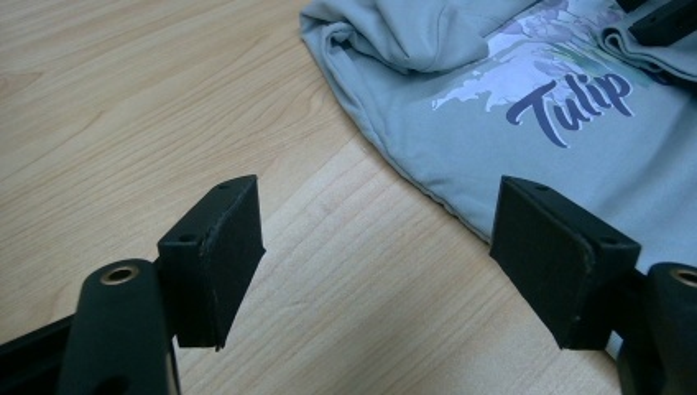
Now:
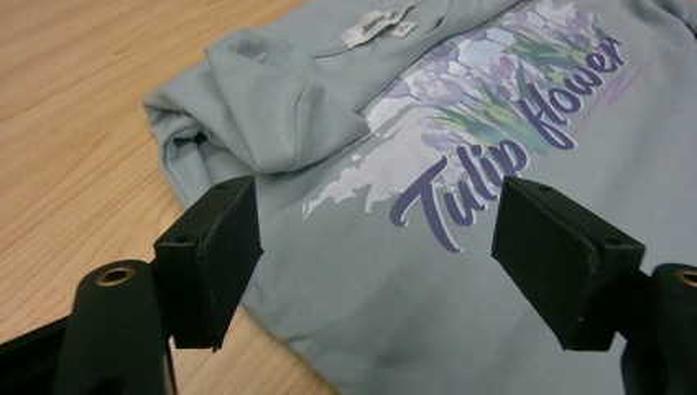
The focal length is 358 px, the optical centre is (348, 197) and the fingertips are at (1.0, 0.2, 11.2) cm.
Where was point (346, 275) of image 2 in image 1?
[469, 151]
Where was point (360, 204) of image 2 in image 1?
[482, 105]
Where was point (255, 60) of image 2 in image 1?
out of view
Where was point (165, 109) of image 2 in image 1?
[317, 19]
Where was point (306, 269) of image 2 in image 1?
[437, 143]
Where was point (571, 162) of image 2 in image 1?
[672, 94]
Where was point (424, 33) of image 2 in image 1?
out of view
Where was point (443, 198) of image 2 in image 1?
[552, 109]
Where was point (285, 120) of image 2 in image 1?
[427, 29]
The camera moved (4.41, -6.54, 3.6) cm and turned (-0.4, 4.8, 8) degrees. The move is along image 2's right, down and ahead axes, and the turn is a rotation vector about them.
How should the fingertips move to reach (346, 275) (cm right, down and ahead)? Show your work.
Same point in image 1: (469, 151)
Lens distortion: small
With the camera's turn undone = (469, 151) rotated by (0.4, -4.8, -8) degrees = (429, 136)
Disparity in y = 136 − 275 = -139 px
Pixels from centre = 136 − 197 = -61 px
Depth = (focal length × move down − pixels from centre × move ahead) ÷ disparity = (358 × (-6.54) − (-61) × 3.6) ÷ (-139) = (-2341.32 − (-219.6)) ÷ (-139) = -2121.72 ÷ (-139) = 15.3 cm
Right of the camera = (x − centre x) × depth ÷ focal length = (346 − 348) × 15.3 ÷ 358 = -0.1 cm
Down from the camera = (y − centre y) × depth ÷ focal length = (275 − 197) × 15.3 ÷ 358 = 3.3 cm
From the fingertips = (right, down, depth) − fingertips = (-0.1, 3.3, 15.3) − (1.0, 0.2, 11.2) = (-1.1, 3.1, 4.1) cm
Between the fingers? no
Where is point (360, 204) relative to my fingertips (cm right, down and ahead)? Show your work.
Same point in image 1: (482, 105)
Lens distortion: small
With the camera's turn undone = (482, 105) rotated by (0.4, -4.8, -8) degrees = (435, 89)
Disparity in y = 89 − 204 = -115 px
Pixels from centre = 89 − 197 = -108 px
Depth = (focal length × move down − pixels from centre × move ahead) ÷ disparity = (358 × (-6.54) − (-108) × 3.6) ÷ (-115) = (-2341.32 − (-388.8)) ÷ (-115) = -1952.52 ÷ (-115) = 17.0 cm
Right of the camera = (x − centre x) × depth ÷ focal length = (360 − 348) × 17.0 ÷ 358 = 0.6 cm
Down from the camera = (y − centre y) × depth ÷ focal length = (204 − 197) × 17.0 ÷ 358 = 0.3 cm
From the fingertips = (right, down, depth) − fingertips = (0.6, 0.3, 17.0) − (1.0, 0.2, 11.2) = (-0.4, 0.1, 5.8) cm
Between the fingers? no
